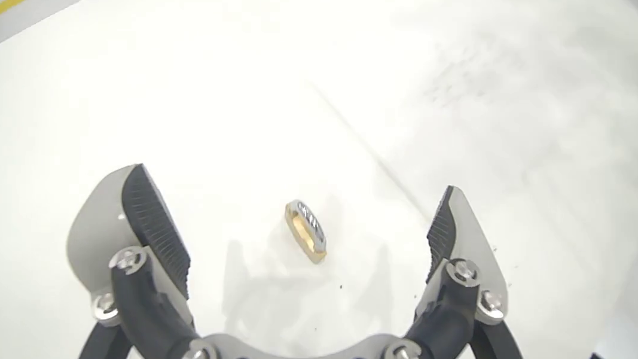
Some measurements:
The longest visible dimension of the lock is 5 cm.
